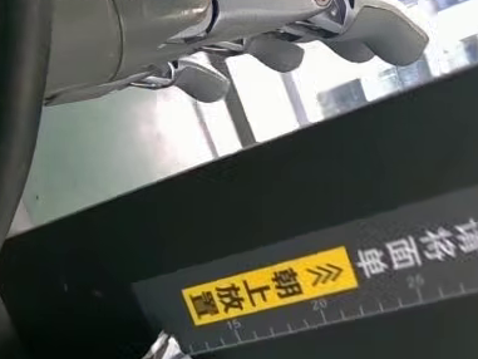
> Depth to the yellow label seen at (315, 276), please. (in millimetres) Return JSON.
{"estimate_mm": 263}
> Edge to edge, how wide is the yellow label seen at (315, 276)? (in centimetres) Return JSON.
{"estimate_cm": 2.1}
